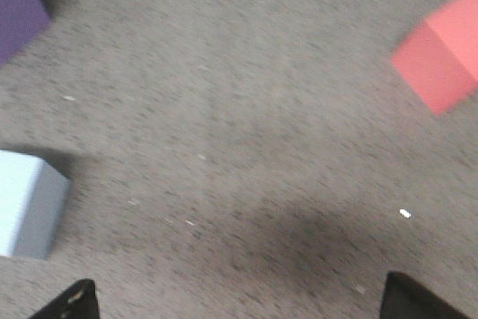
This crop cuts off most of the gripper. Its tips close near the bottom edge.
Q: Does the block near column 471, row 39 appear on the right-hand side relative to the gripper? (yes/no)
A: Yes
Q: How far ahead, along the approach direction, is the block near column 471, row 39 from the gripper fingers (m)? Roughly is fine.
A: 0.23
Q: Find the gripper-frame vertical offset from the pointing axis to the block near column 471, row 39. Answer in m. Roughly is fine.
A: up 0.06
